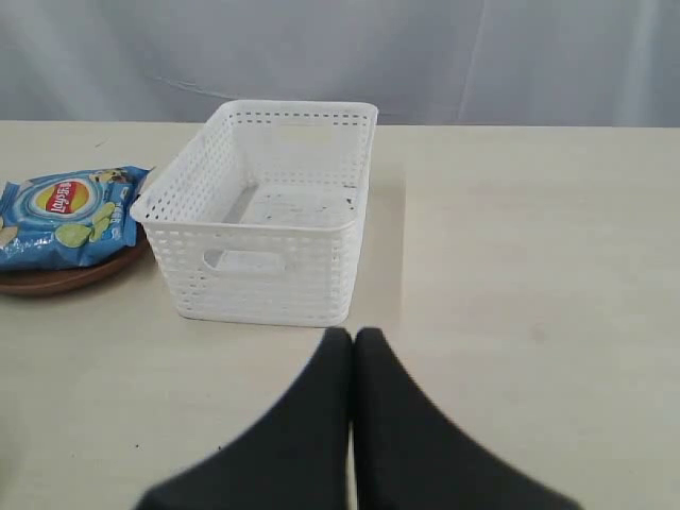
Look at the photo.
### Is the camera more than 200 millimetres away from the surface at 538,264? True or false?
True.

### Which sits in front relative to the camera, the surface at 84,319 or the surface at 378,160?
surface at 84,319

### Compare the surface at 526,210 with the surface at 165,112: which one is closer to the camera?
surface at 526,210

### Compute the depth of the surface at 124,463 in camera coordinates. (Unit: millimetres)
291

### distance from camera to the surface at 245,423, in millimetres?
310

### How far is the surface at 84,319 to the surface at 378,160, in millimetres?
343

